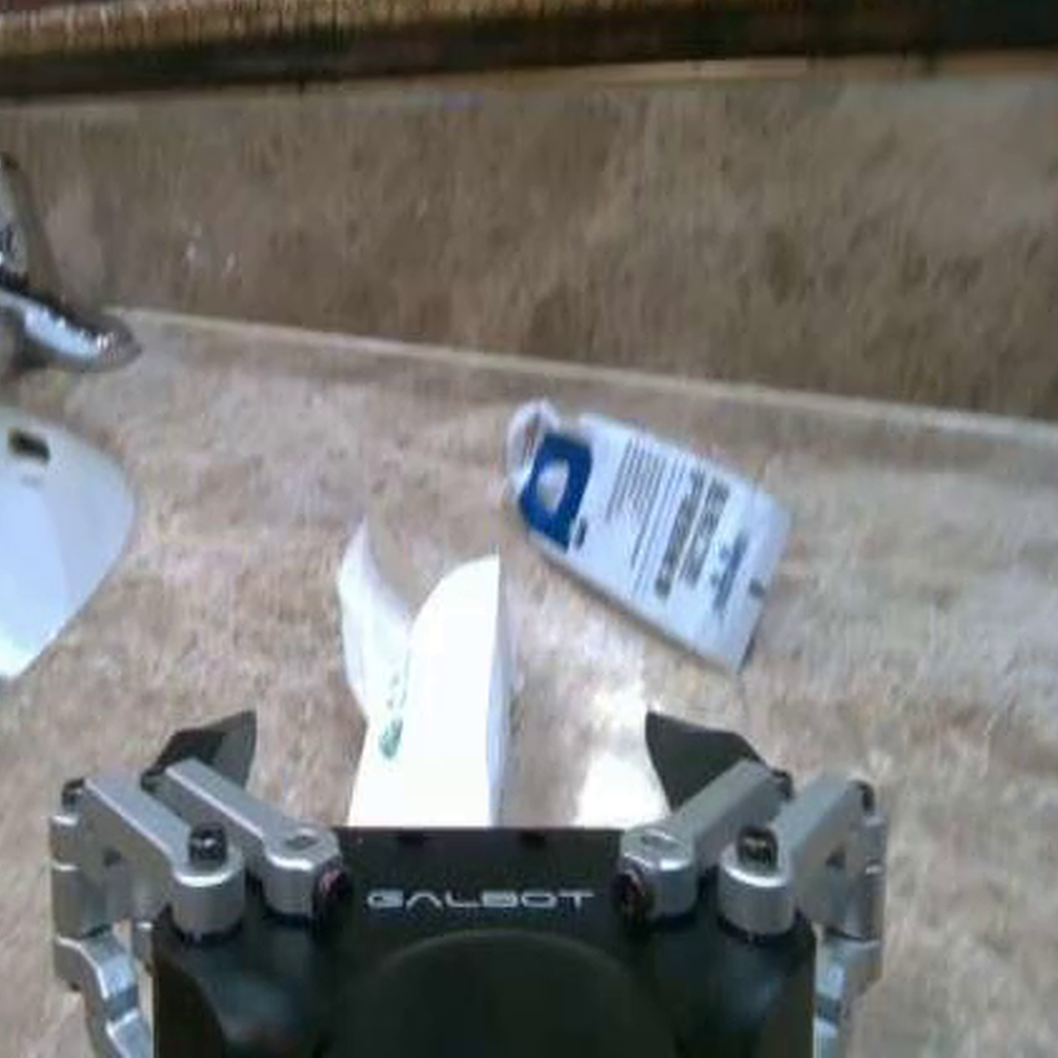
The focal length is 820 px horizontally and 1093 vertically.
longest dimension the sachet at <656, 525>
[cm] roughly 12.8 cm
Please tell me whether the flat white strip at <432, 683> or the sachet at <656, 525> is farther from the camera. the sachet
